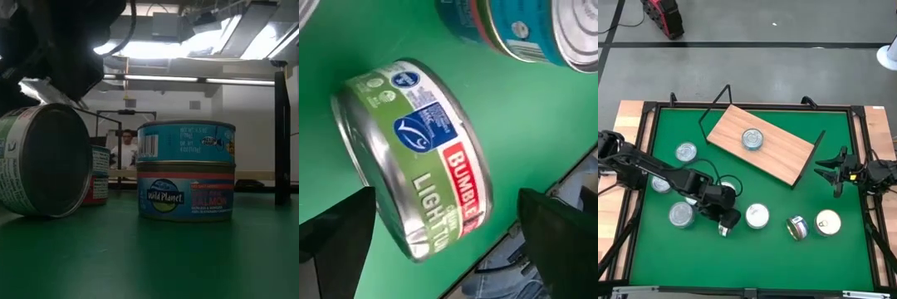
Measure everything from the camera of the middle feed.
Describe the move, relative to the hand, that would put the fingertips at the Bumble Bee light tuna tin at pixel (416, 158). Answer: 0.4in to the left, then 1.0in up, then 0.6in back
